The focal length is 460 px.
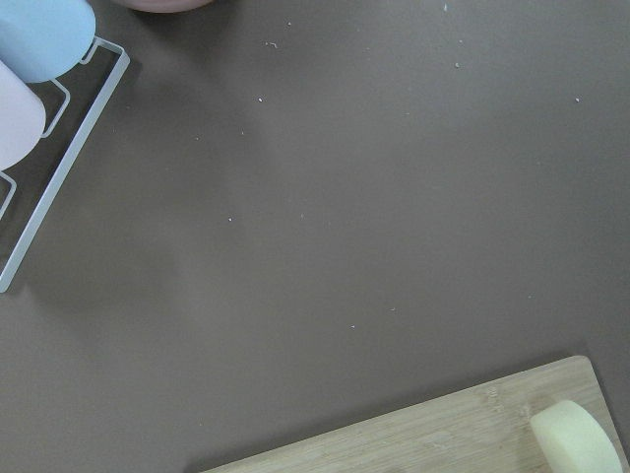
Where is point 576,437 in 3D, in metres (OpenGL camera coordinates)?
(0.180, -0.137, -0.313)

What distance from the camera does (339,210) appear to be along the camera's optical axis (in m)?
0.391

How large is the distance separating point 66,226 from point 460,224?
33.2cm

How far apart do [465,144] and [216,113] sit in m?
0.222

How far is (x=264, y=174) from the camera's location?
395mm

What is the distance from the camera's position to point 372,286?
1.248ft

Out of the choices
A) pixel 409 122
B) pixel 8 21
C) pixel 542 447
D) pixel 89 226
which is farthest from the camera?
pixel 409 122

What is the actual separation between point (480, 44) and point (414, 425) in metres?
0.340

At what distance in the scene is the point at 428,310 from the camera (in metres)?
0.378

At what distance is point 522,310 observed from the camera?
380 millimetres

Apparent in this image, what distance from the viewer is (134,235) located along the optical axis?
1.250 feet

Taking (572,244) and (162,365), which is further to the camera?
(572,244)

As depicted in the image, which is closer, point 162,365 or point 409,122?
point 162,365

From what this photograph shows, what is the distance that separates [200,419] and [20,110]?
0.829ft

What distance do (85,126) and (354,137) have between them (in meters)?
0.230

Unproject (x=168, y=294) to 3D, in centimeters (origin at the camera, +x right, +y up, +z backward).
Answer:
(-11.9, -4.5, -37.3)

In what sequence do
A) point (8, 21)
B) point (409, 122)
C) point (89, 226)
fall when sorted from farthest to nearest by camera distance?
point (409, 122) > point (89, 226) > point (8, 21)

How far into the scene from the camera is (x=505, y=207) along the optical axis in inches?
15.63

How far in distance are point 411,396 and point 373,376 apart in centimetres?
3.4

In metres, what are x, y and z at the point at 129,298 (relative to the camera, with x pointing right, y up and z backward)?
(-0.151, -0.048, -0.371)

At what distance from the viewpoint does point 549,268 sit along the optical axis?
0.388 metres

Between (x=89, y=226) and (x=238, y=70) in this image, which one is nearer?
(x=89, y=226)

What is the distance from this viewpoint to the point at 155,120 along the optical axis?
1.313 feet
